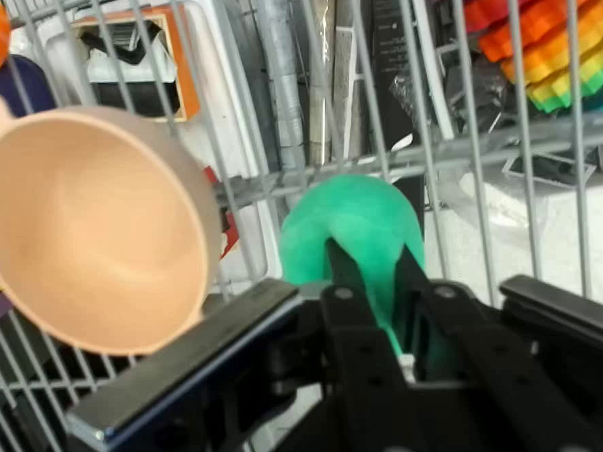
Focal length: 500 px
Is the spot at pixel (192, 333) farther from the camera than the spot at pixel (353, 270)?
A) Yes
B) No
B)
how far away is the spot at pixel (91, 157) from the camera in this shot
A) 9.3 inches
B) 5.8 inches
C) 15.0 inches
A)
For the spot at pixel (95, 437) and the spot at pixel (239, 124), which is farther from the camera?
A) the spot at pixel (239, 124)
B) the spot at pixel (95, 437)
A)
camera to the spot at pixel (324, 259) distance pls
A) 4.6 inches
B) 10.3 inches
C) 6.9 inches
C)
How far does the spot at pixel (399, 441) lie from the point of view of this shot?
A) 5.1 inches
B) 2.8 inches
B)
